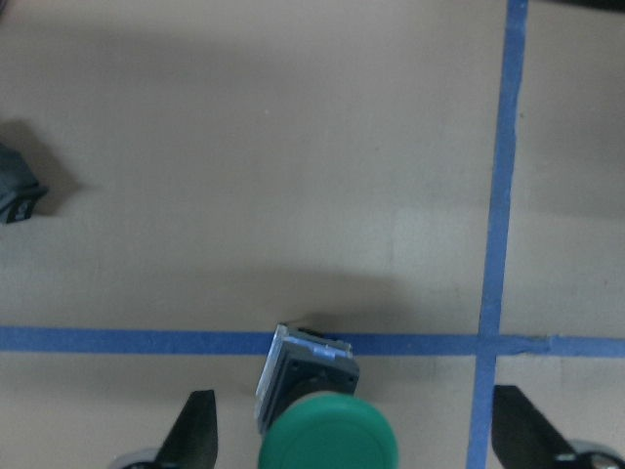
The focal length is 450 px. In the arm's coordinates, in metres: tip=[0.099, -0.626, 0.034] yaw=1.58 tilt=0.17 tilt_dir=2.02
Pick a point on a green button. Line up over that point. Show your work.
Green button: at (328, 432)
Where the gripper would land: (350, 398)
Gap right in the picture ≈ -0.011 m
Gap up in the picture ≈ -0.002 m
Picture right, in the arm's axes = (cos(yaw), sin(yaw)) = (cos(1.58), sin(1.58)) = (-0.009, 1.000)
Picture up, in the arm's axes = (-sin(yaw), cos(yaw)) = (-1.000, -0.009)
Move = gap right × picture right + gap up × picture up = -0.011 × (-0.009, 1.000) + (-0.002) × (-1.000, -0.009) = (0.002, -0.011) m
Target = tip + move = (0.099, -0.626) + (0.002, -0.011) = (0.101, -0.637) m
Distance to move = √(0.002² + (-0.011)²) = 0.011 m
Lined up before the move (within 0.02 m)? 0.011 < 0.02, so yes
